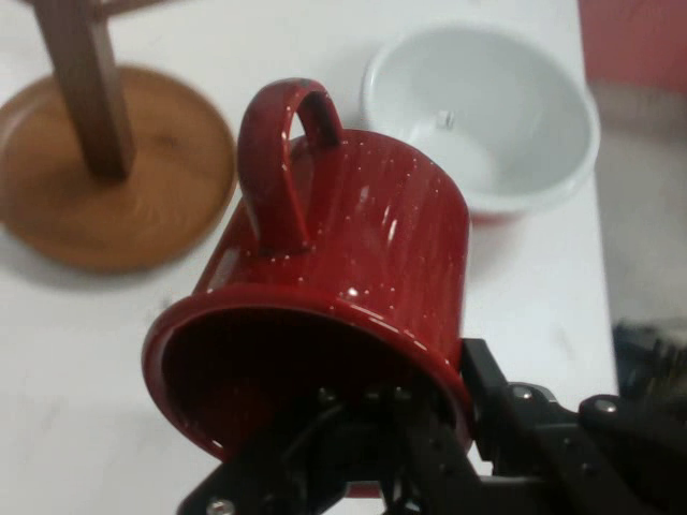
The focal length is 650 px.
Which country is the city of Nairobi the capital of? Nairobi is the capital of Kenya.
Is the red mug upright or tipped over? Tipped over
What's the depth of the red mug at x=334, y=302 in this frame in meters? 0.131 m
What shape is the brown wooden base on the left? Round and flat
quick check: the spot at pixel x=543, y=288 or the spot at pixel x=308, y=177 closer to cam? the spot at pixel x=308, y=177
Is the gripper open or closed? The gripper looks closed on the wall of the red mug.
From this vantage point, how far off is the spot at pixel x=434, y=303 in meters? 0.153 m
